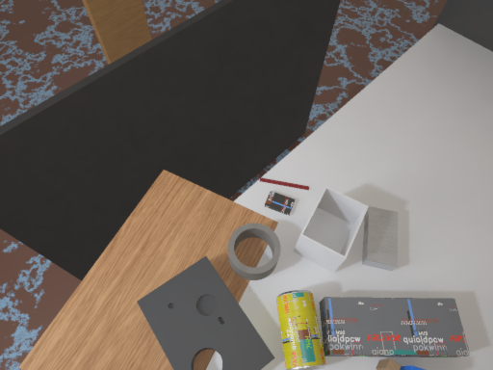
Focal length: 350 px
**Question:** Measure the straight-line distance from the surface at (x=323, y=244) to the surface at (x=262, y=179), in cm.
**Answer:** 19.1

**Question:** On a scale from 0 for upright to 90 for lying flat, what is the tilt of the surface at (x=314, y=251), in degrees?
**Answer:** 0

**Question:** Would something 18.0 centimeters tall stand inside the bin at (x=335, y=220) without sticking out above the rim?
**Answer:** no

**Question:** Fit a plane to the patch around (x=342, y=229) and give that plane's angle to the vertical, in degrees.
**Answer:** 90

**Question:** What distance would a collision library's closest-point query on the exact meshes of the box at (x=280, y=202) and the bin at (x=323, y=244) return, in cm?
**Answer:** 4.1

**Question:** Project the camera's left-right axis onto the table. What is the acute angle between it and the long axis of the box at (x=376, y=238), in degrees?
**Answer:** 77

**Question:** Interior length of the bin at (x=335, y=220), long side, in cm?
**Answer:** 10.9

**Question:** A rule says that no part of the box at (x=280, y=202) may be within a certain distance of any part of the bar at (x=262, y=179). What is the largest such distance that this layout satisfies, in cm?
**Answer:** 2.3

